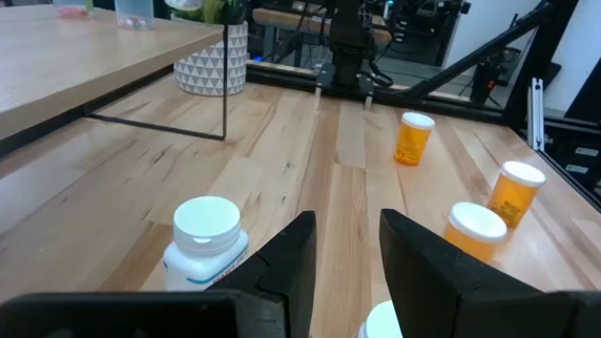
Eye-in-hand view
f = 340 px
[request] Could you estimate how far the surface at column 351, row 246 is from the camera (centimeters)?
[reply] 32.7 cm
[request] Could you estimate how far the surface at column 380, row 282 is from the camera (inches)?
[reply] 11.5 in
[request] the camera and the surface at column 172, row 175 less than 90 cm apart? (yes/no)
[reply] Yes
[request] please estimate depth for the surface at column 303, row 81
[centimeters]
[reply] 72.0 cm
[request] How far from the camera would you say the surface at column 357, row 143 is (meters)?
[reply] 0.532 m
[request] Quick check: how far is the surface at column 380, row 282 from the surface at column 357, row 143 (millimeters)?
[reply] 278 mm
